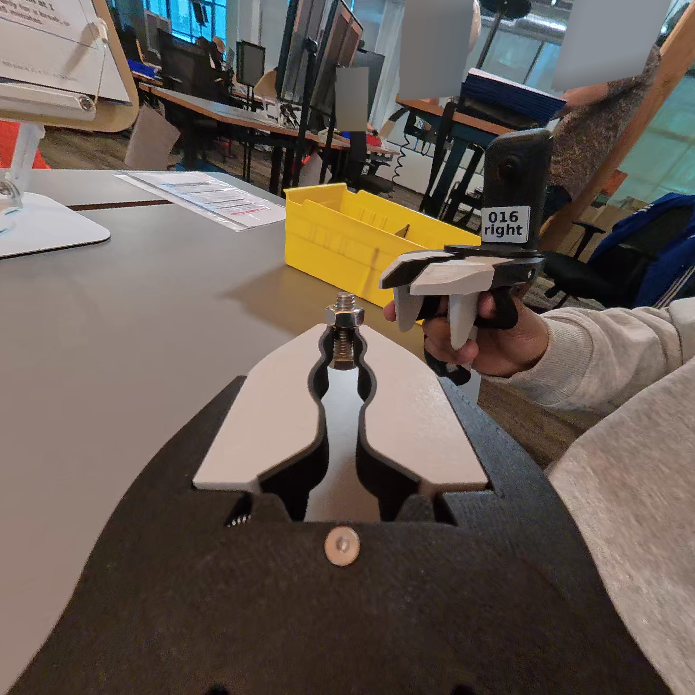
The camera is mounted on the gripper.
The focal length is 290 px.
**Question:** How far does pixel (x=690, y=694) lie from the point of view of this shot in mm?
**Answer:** 139 millimeters

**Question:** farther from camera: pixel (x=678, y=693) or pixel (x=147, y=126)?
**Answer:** pixel (x=147, y=126)

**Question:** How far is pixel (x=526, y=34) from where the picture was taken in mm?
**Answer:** 4622 millimeters

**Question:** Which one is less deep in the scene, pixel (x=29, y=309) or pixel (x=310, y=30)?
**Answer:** pixel (x=29, y=309)

